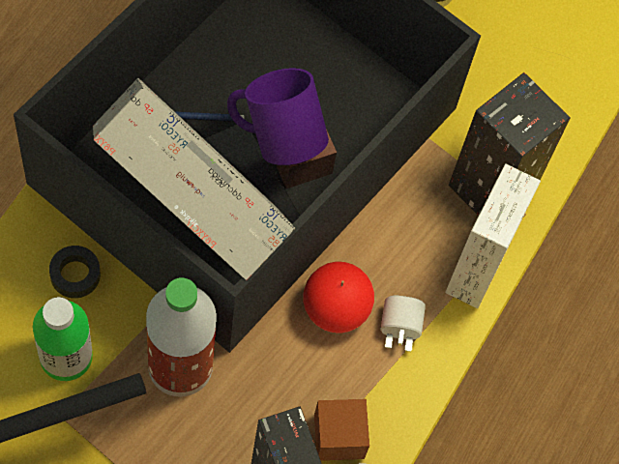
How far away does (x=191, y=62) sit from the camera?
191.6cm

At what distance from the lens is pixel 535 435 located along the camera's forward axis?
2465 mm

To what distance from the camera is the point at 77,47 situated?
266.2 cm

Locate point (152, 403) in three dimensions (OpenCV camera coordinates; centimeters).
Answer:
(-16.7, 18.2, 175.5)

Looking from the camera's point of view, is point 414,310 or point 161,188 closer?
point 161,188

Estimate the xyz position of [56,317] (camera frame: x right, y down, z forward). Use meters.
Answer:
(-0.251, 0.085, 1.643)

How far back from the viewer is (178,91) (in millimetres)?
1900

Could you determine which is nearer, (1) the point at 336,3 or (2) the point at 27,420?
(2) the point at 27,420

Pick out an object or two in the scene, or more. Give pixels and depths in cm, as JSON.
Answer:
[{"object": "block", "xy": [341, 429], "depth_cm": 170.7}]

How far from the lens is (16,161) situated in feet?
8.449

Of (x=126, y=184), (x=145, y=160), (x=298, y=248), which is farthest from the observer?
(x=126, y=184)

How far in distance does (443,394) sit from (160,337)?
34.4cm

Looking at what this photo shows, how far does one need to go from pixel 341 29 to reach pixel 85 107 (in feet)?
1.084

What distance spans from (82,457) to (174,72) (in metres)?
0.465

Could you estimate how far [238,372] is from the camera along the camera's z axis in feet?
5.827

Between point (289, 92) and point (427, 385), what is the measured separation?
1.153 feet

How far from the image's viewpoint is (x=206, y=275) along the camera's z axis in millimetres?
1639

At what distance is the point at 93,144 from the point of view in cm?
186.5
